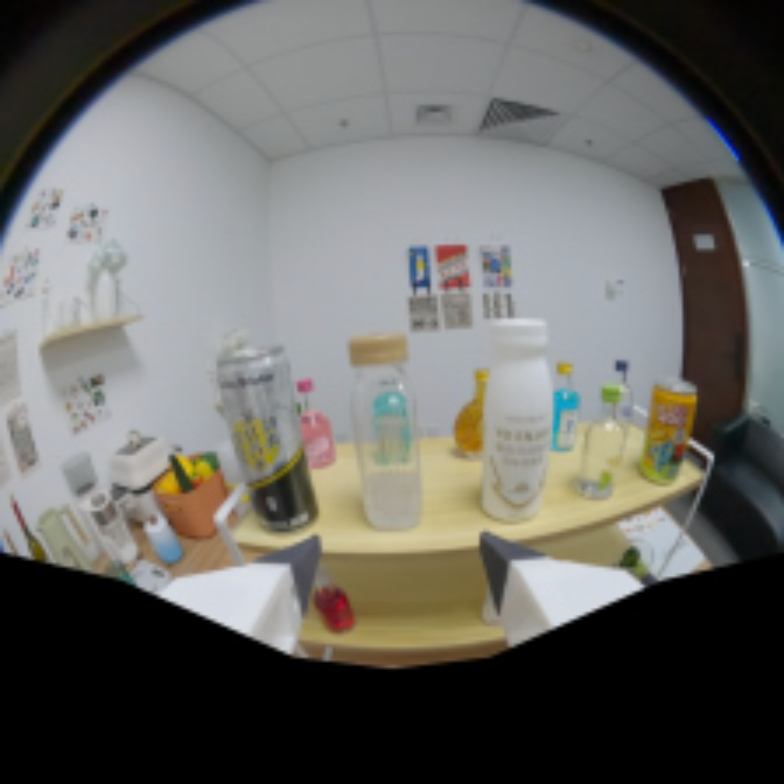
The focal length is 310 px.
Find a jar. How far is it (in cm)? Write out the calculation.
Position in the image: (383, 397)
Edge pixels: (353, 434), (413, 428)
Size in pixels = sqrt((413 - 353)^2 + (434 - 428)^2) = 60 px
Physical size ≈ 3.9 cm
Distance from the camera = focal length * physical size / size in pixels = 310 * 3.9 / 60 = 20.1 cm
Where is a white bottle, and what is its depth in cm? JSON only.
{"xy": [519, 397], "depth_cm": 18.5}
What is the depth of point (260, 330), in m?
1.80
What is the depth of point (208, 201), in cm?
109.7
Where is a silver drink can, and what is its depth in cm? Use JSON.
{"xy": [257, 393], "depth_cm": 18.6}
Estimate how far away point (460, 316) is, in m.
1.94
